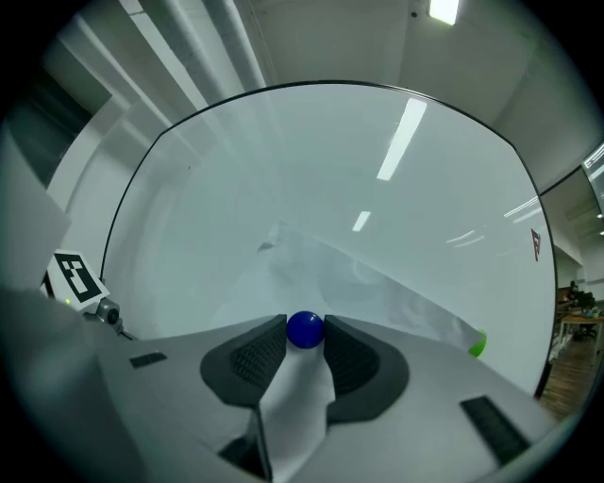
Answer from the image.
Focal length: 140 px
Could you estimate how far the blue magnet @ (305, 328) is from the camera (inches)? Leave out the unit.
4.2
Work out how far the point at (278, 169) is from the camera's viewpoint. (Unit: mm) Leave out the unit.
150
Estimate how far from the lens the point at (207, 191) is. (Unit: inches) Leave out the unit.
6.4
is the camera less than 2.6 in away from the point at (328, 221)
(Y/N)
N
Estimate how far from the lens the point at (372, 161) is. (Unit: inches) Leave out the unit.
5.3
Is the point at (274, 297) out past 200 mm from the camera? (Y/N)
N
